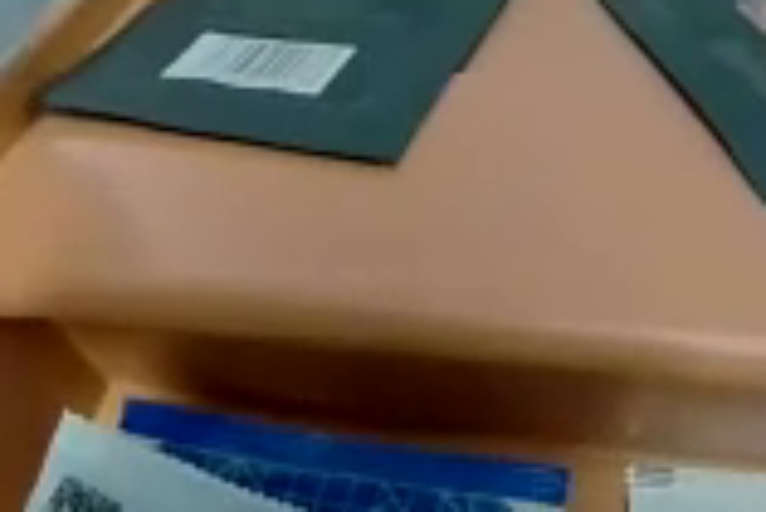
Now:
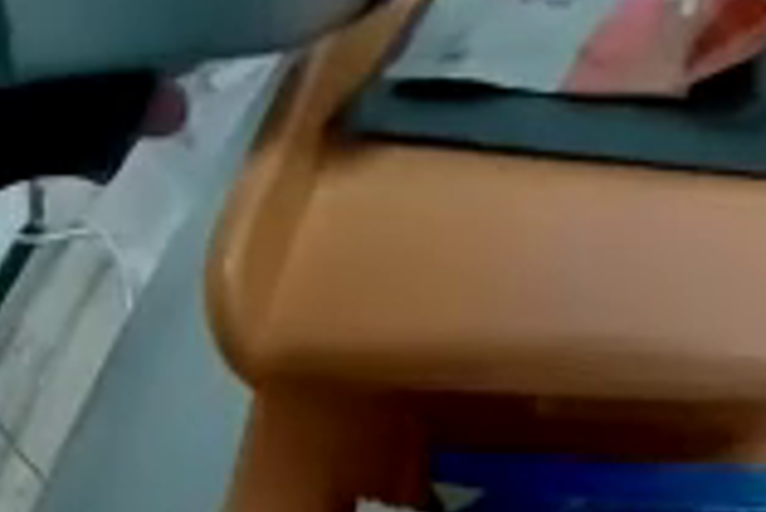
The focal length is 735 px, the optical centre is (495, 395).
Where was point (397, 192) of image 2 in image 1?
[68, 158]
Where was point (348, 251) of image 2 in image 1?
[18, 205]
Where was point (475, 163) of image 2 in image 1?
[140, 139]
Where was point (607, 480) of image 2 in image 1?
[256, 443]
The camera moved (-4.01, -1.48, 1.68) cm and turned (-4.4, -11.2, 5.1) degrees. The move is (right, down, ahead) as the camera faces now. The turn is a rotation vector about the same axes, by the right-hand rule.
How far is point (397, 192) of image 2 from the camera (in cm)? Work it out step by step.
Match in image 1: (68, 158)
Lens distortion: too large to triangulate
Depth ≈ 11.2 cm
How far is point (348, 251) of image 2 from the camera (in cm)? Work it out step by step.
Match in image 1: (18, 205)
Lens distortion: too large to triangulate
Depth ≈ 10.9 cm
